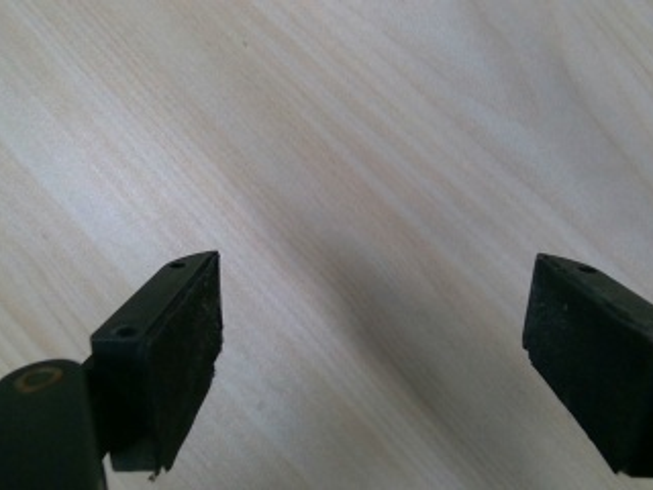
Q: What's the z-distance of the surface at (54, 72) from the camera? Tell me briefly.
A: The z-distance from the camera to the surface at (54, 72) is 5.8 in.
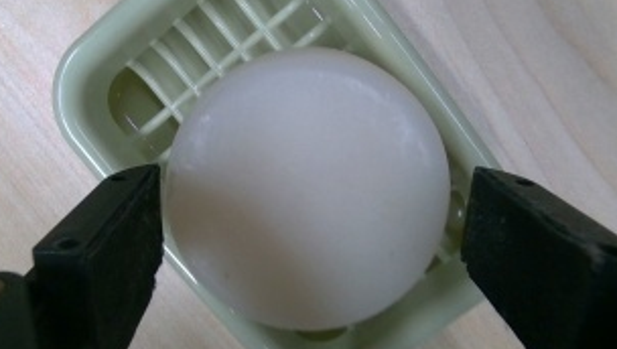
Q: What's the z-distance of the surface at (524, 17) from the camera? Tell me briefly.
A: The z-distance from the camera to the surface at (524, 17) is 5.6 in.
